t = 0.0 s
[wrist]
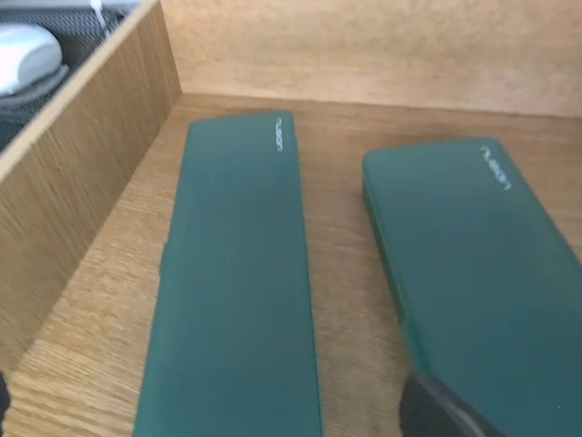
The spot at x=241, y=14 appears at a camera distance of 0.270 m.
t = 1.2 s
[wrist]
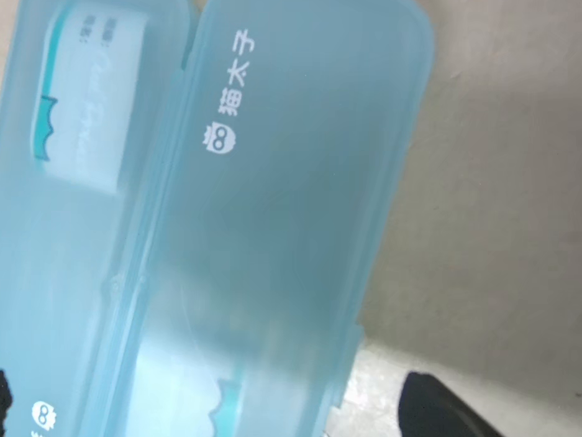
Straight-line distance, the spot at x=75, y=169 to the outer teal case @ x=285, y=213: 0.080 m.
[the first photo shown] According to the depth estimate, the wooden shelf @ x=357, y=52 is 0.277 m from the camera.
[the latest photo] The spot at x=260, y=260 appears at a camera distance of 0.143 m.
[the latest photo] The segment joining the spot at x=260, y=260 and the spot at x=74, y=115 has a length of 0.085 m.
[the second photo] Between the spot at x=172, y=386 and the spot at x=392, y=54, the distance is 0.127 m.
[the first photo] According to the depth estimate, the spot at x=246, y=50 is 0.289 m from the camera.
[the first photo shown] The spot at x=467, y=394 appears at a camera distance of 0.169 m.
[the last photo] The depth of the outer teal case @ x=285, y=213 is 0.140 m.
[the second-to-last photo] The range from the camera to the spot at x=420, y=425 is 0.102 m.
